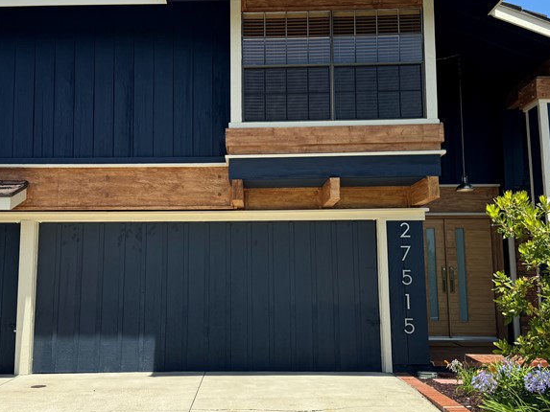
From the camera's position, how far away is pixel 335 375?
907cm

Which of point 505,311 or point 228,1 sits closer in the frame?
point 505,311

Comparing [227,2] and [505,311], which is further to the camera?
[227,2]

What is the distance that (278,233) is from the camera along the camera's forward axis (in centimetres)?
945

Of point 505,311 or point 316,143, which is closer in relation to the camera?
point 505,311

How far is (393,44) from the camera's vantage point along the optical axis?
28.5 ft

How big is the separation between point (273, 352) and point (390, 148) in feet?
11.9

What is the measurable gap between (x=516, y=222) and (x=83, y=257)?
642 cm

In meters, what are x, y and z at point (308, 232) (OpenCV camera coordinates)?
(0.53, 0.41, 9.49)

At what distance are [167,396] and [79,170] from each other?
3.65 metres

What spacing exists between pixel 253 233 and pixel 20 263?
145 inches

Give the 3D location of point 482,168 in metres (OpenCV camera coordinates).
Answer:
(3.74, -0.70, 10.88)

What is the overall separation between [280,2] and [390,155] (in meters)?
2.77

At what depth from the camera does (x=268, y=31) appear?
8.74m

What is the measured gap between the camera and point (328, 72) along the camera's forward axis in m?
8.64

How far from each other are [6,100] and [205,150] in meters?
3.23

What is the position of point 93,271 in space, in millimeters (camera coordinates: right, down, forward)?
(-2866, 1029, 9155)

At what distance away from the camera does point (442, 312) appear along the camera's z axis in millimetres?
10873

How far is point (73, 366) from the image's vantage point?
9.00 m

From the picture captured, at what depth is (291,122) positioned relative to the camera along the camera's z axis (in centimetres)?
846

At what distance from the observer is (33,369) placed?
8.93 meters
